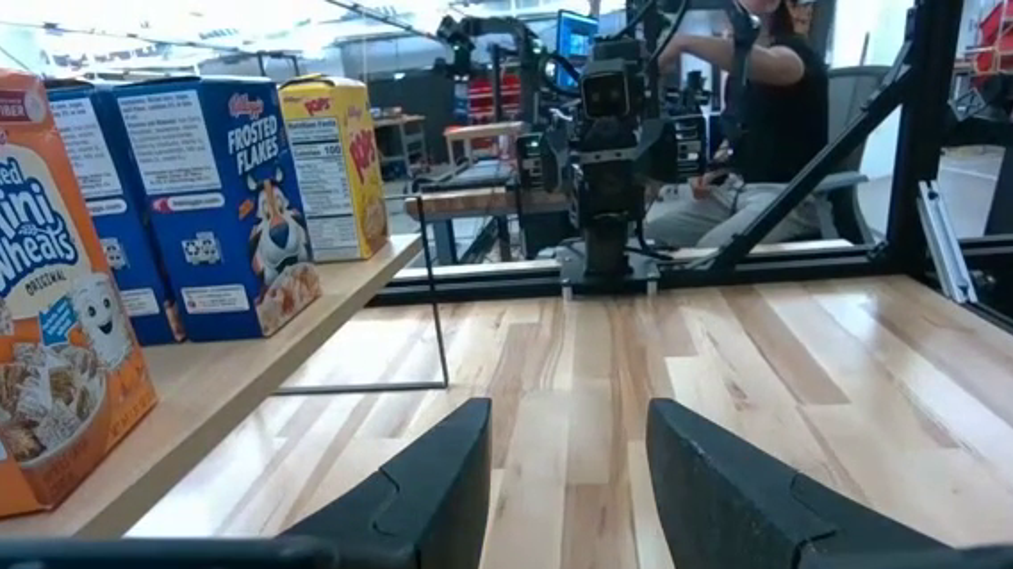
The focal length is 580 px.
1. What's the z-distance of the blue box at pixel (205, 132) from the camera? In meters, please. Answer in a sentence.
The blue box at pixel (205, 132) appears at a camera distance of 0.249 meters.
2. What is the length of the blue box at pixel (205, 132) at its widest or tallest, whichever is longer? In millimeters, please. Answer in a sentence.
Lengthwise, the blue box at pixel (205, 132) comes in at around 118 millimeters.
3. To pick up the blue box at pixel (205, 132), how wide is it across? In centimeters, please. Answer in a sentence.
Edge to edge, the blue box at pixel (205, 132) spans 7.6 centimeters.
